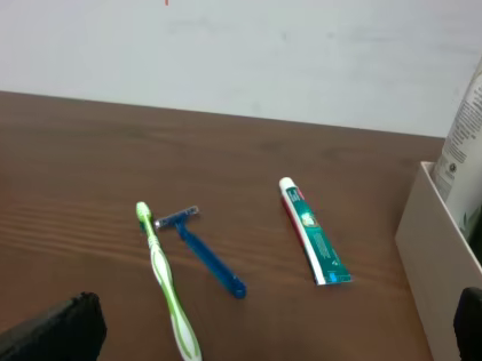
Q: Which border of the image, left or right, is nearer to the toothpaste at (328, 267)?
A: Right.
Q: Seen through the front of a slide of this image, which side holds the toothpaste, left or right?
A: Right.
